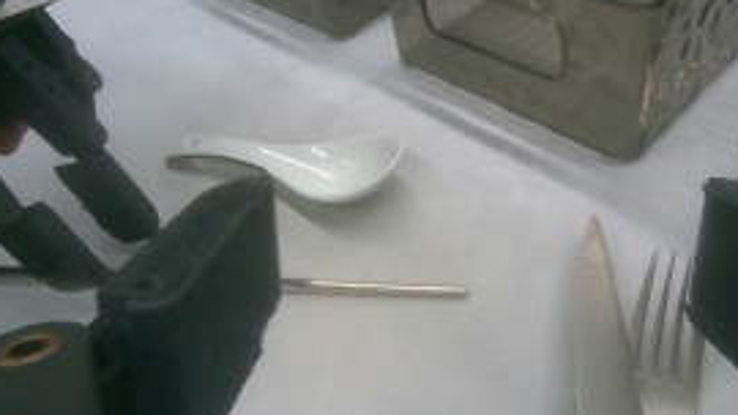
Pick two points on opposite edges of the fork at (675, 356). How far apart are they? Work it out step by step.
Physical size ≈ 2.1 cm
Edges: (635, 361), (700, 353)
Size in the image = √((700 - 635)² + (361 - 353)²) = 65 px
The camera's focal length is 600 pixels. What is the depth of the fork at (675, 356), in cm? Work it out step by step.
Depth = focal length × physical size / size in the image = 600 × 2.1 / 65 = 19.4 cm
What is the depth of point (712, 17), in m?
0.249
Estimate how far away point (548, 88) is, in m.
0.262
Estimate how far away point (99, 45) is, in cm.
40.6
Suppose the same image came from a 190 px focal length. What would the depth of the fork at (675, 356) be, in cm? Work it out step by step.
Depth = focal length × physical size / size in the image = 190 × 2.1 / 65 = 6.1 cm
